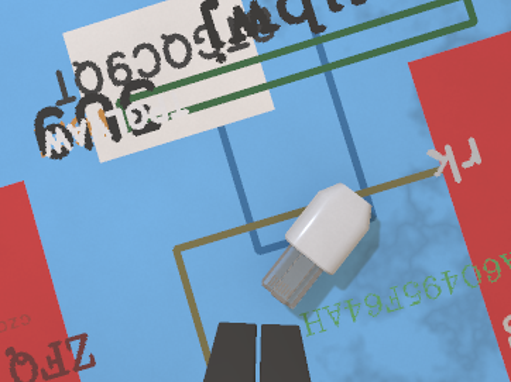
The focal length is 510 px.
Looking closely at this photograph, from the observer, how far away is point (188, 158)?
0.161 metres

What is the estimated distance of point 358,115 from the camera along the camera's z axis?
16.0 cm

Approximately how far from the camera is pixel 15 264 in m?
0.163

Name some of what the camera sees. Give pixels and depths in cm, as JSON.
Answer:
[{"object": "plug", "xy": [318, 243], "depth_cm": 14.9}]

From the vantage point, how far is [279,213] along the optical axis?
16.2 centimetres

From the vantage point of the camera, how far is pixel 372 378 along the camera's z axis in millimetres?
163

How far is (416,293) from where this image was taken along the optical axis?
6.38 inches

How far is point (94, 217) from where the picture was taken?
16.2 centimetres

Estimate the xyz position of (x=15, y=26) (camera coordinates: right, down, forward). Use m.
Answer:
(-0.078, -0.054, 0.161)

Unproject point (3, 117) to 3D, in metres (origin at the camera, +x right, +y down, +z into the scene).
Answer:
(-0.082, -0.024, 0.162)

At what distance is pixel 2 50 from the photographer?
16.1 cm
